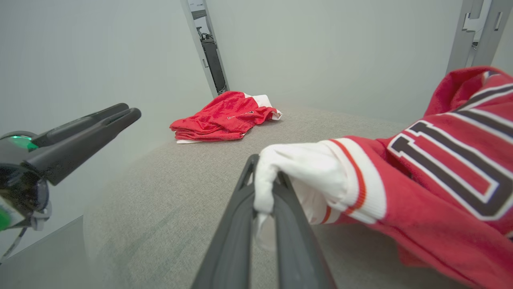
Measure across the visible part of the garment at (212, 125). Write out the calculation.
Actual size ≈ 24.0 cm
Opposite edges: (178, 143), (267, 97)
Apparent size = √((267 − 178)² + (143 − 97)²) = 100 px
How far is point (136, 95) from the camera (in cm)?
73.9
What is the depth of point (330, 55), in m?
0.655
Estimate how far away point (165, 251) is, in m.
0.233
